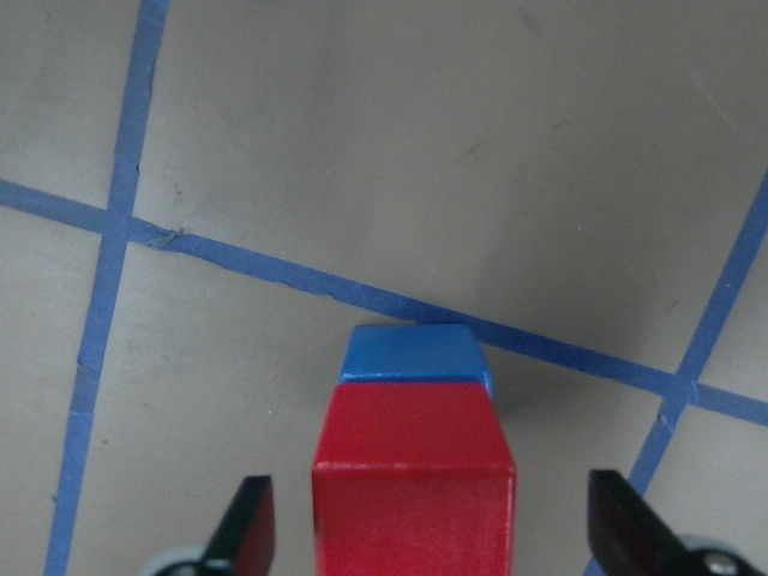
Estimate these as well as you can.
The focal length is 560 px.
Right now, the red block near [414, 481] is 1 inch from the gripper tips.
